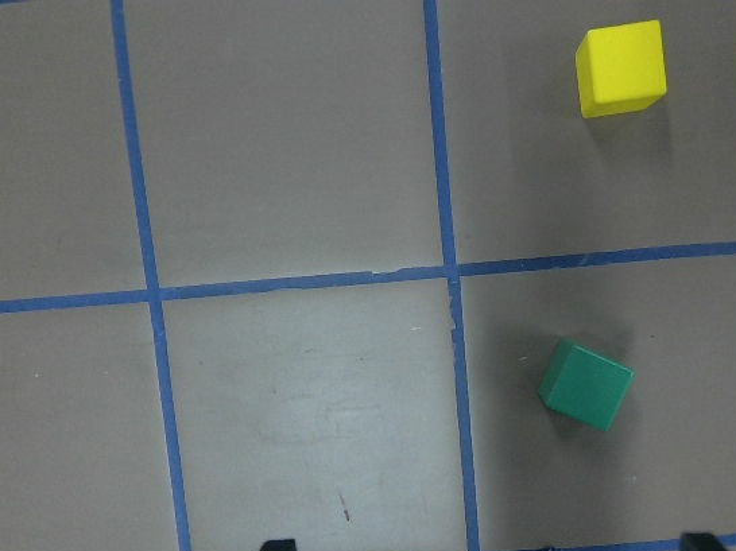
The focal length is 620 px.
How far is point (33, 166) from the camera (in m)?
0.491
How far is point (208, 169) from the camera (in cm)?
48.8
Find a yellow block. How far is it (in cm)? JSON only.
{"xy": [622, 69], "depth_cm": 42.5}
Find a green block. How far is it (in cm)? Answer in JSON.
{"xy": [587, 384], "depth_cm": 44.7}
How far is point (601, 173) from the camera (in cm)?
48.2
